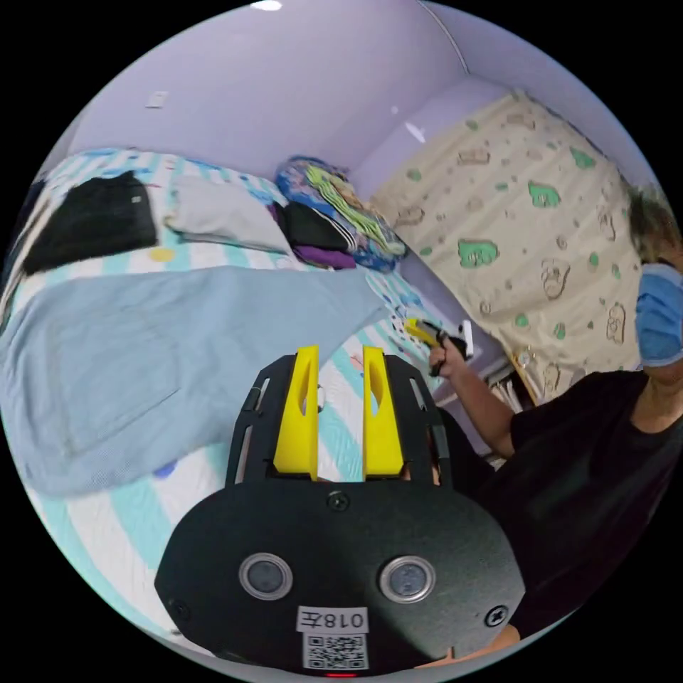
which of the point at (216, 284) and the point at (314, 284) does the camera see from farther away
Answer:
the point at (314, 284)
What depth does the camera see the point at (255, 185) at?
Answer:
34.7 inches
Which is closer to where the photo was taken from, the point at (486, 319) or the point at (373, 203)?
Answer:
the point at (486, 319)
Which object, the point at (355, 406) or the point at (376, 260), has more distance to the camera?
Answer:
the point at (376, 260)
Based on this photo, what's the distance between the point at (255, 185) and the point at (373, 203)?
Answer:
33.2 inches
